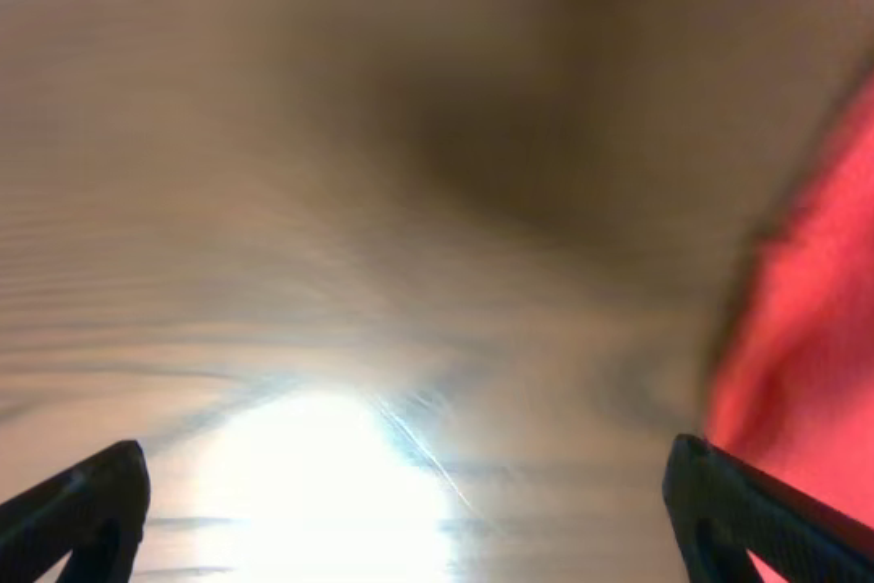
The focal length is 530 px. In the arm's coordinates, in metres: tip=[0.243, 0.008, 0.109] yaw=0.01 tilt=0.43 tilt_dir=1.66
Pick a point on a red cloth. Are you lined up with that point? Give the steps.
Red cloth: pixel (818, 395)
Where the gripper would land: (413, 376)
Offset right in the picture ~ 0.162 m
Offset up in the picture ~ -0.006 m
Picture right, in the arm's axes = (cos(yaw), sin(yaw)) = (cos(0.01), sin(0.01)) = (1.000, 0.010)
Picture up, in the arm's axes = (-sin(yaw), cos(yaw)) = (-0.010, 1.000)
Move = offset right * picture right + offset up * picture up = 0.162 * (1.000, 0.010) + (-0.006) * (-0.010, 1.000) = (0.162, -0.004) m
New position = tip + move = (0.243, 0.008) + (0.162, -0.004) = (0.405, 0.004) m
Length of the move = sqrt(0.162**2 + (-0.004)**2) = 0.162 m
Lined up (within 0.02 m)? 0.162 >= 0.02, so no
